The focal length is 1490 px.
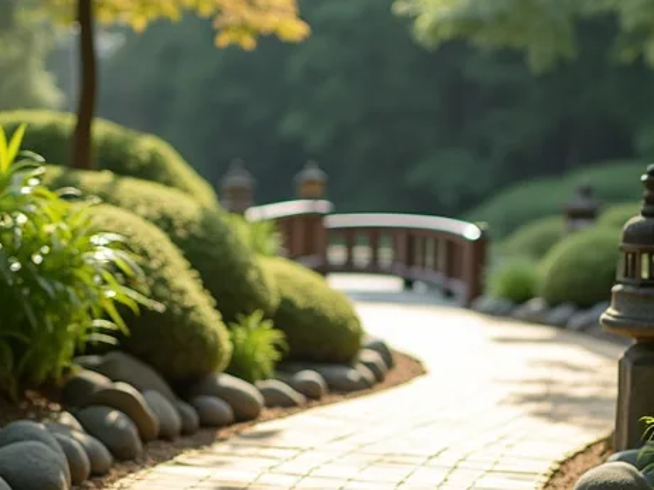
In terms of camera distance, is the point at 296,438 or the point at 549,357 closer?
the point at 296,438

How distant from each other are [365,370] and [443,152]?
2796 cm

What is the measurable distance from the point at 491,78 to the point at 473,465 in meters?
30.3

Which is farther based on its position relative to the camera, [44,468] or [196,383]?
[196,383]

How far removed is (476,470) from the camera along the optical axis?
7419 mm

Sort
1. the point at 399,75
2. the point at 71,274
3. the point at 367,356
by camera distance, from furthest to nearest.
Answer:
the point at 399,75 → the point at 367,356 → the point at 71,274

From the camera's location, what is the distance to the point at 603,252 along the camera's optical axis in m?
14.8

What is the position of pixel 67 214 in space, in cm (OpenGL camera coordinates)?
(-142, 16, -820)

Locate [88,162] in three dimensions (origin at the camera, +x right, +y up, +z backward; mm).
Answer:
(-1806, 624, -11378)

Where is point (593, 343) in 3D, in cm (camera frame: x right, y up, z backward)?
(238, -88, -1320)

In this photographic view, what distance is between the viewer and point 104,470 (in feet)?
23.6

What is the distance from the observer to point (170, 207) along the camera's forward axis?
10099mm

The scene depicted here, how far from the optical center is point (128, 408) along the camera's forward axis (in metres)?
7.79

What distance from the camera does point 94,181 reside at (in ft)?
32.8

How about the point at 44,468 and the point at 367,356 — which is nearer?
the point at 44,468

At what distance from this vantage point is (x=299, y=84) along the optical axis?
40.0 meters

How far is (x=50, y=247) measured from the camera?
779 cm

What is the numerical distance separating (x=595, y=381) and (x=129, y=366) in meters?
3.87

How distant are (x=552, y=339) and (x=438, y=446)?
567 centimetres

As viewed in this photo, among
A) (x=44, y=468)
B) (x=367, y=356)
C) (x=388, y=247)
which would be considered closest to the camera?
(x=44, y=468)

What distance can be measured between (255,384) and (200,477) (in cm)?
257

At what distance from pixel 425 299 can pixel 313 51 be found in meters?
21.1

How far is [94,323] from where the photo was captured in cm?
779
